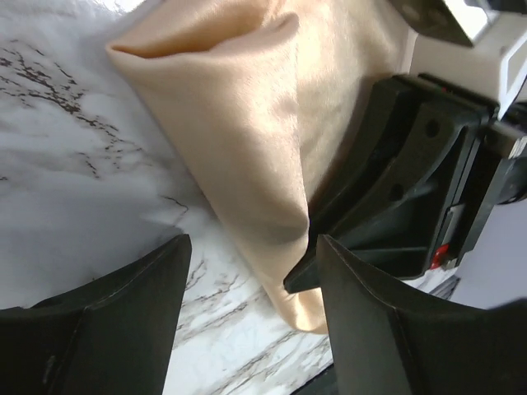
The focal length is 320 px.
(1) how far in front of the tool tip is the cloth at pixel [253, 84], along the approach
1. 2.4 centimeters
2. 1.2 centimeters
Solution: 2
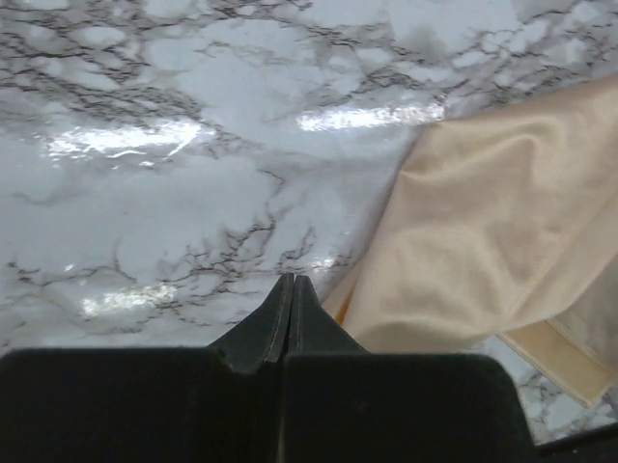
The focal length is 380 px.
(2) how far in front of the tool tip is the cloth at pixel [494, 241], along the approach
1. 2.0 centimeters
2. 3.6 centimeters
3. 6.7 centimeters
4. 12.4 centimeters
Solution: 3
